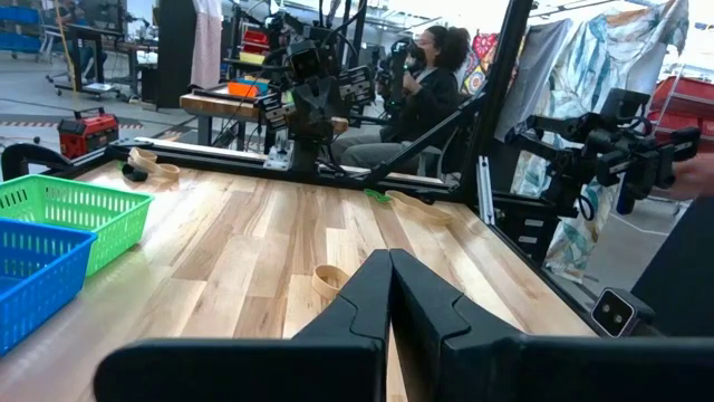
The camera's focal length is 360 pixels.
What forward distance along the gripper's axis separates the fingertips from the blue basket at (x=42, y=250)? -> 19.8 cm
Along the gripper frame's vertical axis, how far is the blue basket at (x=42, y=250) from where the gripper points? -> 9.8 cm down
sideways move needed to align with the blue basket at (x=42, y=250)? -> 30.4 cm left
